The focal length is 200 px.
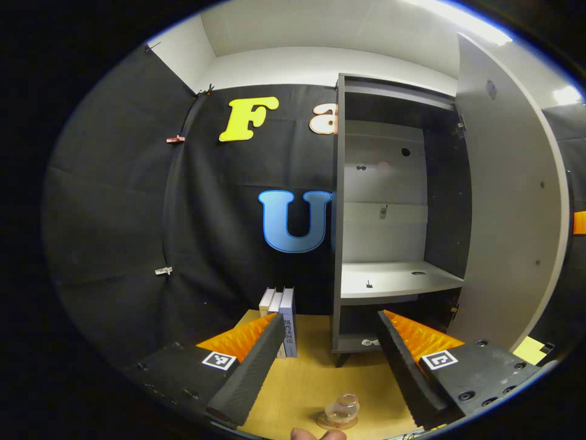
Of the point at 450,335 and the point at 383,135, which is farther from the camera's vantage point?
the point at 383,135

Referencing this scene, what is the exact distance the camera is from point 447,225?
476mm

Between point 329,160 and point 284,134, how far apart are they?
26.6 cm

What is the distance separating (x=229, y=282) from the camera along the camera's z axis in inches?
34.61

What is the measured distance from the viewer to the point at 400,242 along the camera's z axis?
0.640 metres

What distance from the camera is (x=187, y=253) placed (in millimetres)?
856

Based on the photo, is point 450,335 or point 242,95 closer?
point 450,335

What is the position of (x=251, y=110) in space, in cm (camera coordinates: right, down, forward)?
(-25.0, -65.6, 88.0)

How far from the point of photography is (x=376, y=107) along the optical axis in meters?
0.492

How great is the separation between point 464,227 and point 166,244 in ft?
3.863

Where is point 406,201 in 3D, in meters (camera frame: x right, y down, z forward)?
(0.416, -0.079, 0.634)

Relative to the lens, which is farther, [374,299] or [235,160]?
[235,160]

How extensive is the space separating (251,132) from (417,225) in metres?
0.895

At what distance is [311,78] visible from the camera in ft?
2.875

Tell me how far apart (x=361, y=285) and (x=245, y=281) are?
1.978 feet

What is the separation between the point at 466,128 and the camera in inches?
12.78

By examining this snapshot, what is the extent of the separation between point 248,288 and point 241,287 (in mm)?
34

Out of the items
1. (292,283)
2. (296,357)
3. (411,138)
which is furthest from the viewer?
(292,283)

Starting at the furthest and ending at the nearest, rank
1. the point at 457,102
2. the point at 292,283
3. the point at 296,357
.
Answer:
the point at 292,283 > the point at 296,357 > the point at 457,102

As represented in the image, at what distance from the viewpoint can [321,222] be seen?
838mm

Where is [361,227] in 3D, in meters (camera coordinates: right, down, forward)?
(0.240, 0.028, 0.655)

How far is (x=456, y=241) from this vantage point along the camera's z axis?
420 mm

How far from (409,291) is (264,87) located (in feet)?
4.137
